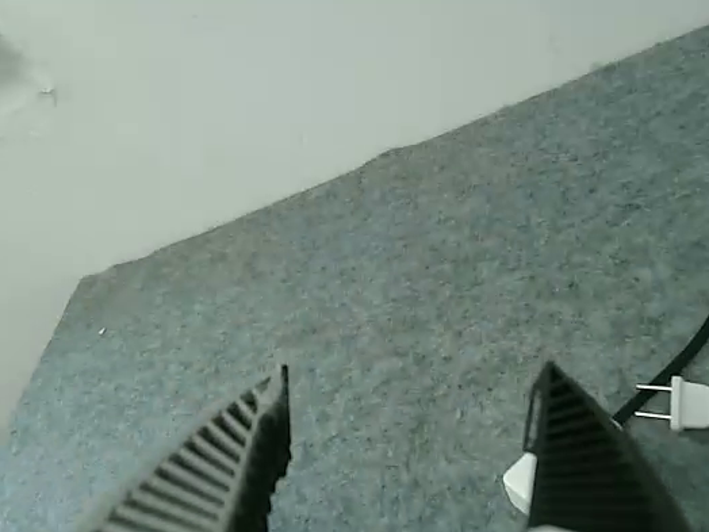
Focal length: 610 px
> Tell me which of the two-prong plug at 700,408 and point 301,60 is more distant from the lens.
Looking at the two-prong plug at 700,408 and point 301,60, the one further back is point 301,60.
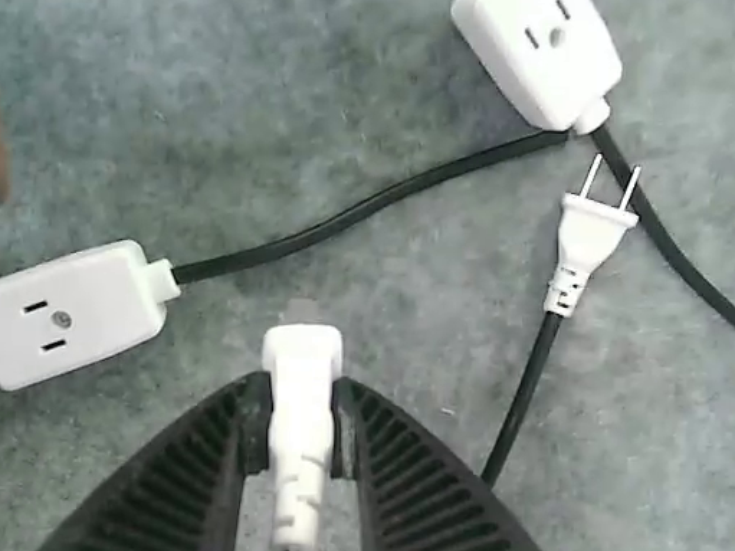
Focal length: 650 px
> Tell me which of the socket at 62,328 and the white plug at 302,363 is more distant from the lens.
Looking at the socket at 62,328 and the white plug at 302,363, the one further back is the socket.
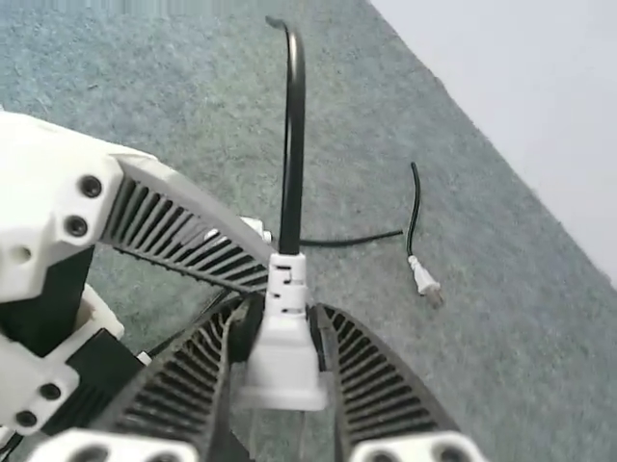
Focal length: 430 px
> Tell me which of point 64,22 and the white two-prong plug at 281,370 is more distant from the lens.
Looking at point 64,22 and the white two-prong plug at 281,370, the one further back is point 64,22.
